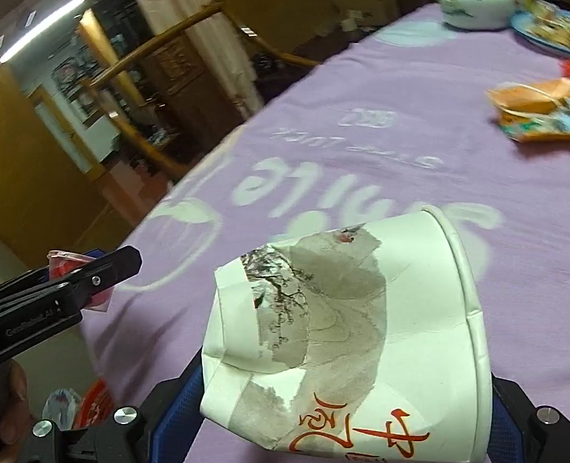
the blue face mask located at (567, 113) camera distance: 179 millimeters
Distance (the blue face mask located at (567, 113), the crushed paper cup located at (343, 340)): 260 millimeters
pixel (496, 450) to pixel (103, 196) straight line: 1729 millimeters
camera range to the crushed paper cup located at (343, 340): 88 millimeters
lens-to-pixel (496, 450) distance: 61 millimeters
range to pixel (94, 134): 4026 millimeters
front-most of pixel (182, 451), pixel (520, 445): Pixel (520, 445)
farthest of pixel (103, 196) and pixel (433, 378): Pixel (103, 196)
